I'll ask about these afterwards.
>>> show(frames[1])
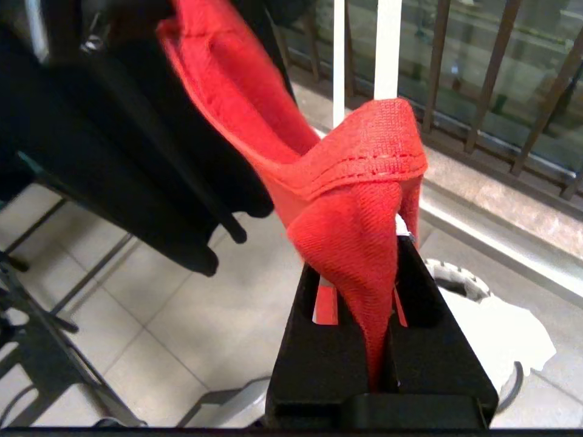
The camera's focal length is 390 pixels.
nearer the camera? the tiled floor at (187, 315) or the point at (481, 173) point at (481, 173)
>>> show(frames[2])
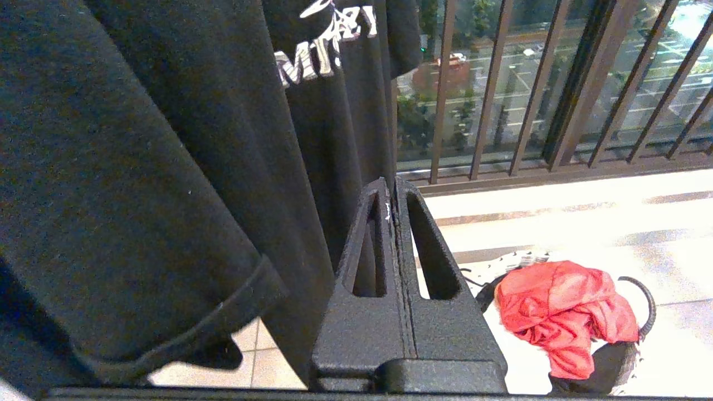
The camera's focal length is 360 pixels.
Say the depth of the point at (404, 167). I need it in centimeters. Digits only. 117.0
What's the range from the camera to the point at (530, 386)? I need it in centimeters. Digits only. 69.5
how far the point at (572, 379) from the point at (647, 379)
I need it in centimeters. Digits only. 55.9
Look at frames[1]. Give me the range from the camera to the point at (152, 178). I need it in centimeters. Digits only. 63.2
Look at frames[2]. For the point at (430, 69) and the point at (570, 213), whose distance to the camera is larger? point at (570, 213)
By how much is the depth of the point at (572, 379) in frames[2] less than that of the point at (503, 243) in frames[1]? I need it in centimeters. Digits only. 37.5
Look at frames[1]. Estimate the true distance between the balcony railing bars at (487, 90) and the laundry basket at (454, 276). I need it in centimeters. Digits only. 43.3
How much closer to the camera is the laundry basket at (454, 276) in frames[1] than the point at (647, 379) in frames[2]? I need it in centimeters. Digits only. 16.8
